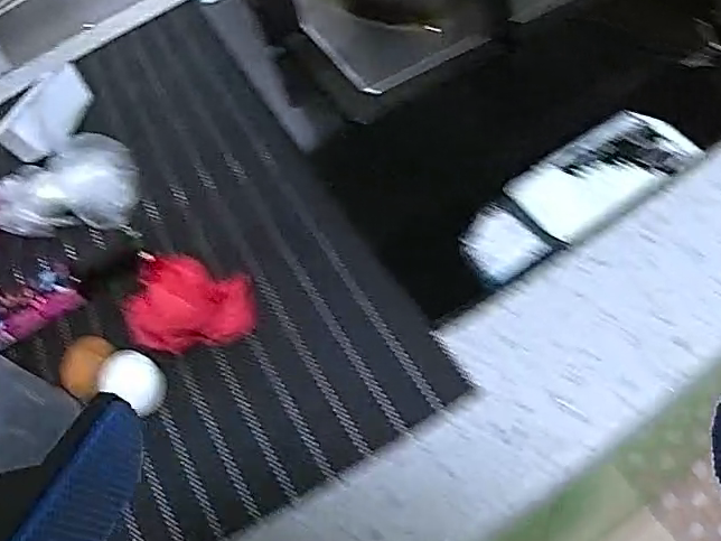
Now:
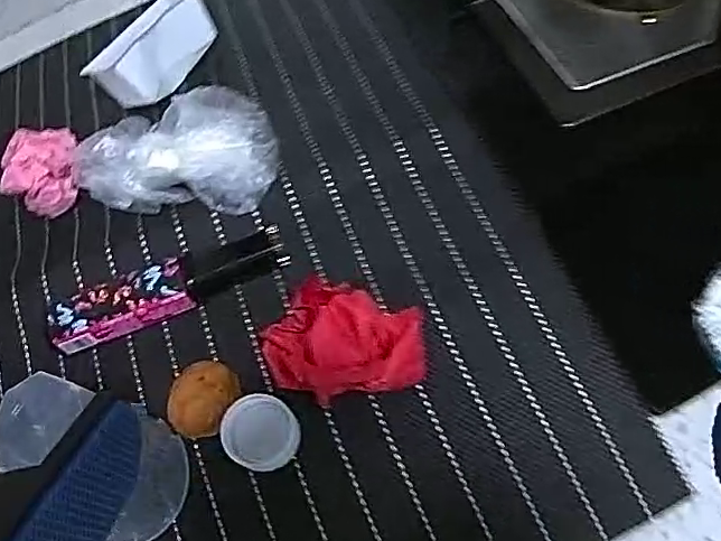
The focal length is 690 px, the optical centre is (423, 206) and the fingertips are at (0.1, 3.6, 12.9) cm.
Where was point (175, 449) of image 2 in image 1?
[71, 408]
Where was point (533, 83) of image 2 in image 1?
[333, 93]
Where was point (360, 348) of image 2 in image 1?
[195, 304]
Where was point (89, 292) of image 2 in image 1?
[0, 298]
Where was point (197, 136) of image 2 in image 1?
[75, 171]
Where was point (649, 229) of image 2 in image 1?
[427, 188]
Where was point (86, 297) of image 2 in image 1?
out of view
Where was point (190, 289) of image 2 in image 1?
[78, 287]
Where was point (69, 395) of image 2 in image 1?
out of view
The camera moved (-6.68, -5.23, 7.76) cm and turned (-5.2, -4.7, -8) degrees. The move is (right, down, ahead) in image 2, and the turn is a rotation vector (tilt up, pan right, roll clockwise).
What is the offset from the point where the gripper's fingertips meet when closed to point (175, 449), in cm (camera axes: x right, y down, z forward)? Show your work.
Match in image 1: (71, 408)
Lens distortion: significant, but it mostly cancels in the depth
With the camera's turn undone = (71, 408) rotated by (5.2, 4.7, 8) degrees = (126, 292)
Shift in y = 292 - 449 = -157 px
Pixels from centre = 292 - 206 = 86 px
Depth = (focal length × move down - pixels from centre × move ahead) / shift = (690 × (-5.23) - 86 × 7.76) / (-157) = (-3608.7 - 667.36) / (-157) = -4276.06 / (-157) = 27.2 cm
Right of the camera ≈ -10.8 cm
Down from the camera ≈ 10.6 cm
From the fingertips = (right, down, depth) - fingertips = (-10.8, 10.6, 27.2) - (0.1, 3.6, 12.9) = (-10.9, 7.0, 14.3) cm
If I closed now, would that point be between the fingertips? no
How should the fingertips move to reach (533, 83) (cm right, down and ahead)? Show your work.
Match in image 1: (333, 93)
Lens distortion: small
With the camera's turn undone = (333, 93) rotated by (5.2, 4.7, 8) degrees = (410, 21)
Shift in x = 410 - 533 = -123 px
Pixels from centre = 410 - 423 = -13 px
Depth = (focal length × move right - pixels from centre × move ahead) / shift = (690 × (-6.68) - (-13) × 7.76) / (-123) = (-4609.2 - (-100.88)) / (-123) = -4508.32 / (-123) = 36.7 cm
Right of the camera ≈ 6.0 cm
Down from the camera ≈ -6.7 cm
From the fingertips = (right, down, depth) - fingertips = (6.0, -6.7, 36.7) - (0.1, 3.6, 12.9) = (5.9, -10.3, 23.8) cm
If I closed now, would that point be between the fingertips? no
